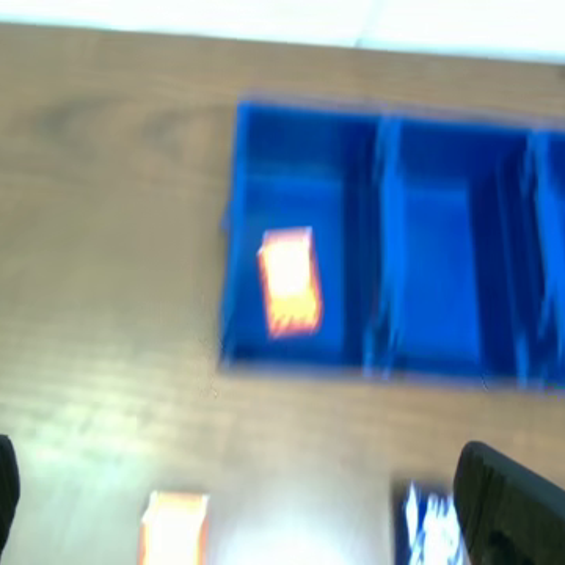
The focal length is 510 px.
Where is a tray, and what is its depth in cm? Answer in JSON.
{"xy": [457, 364], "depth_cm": 35.2}
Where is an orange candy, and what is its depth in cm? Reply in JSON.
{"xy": [284, 283], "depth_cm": 33.3}
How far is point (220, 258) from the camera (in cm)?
37.6
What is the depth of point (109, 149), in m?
0.394
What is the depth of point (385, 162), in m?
0.313
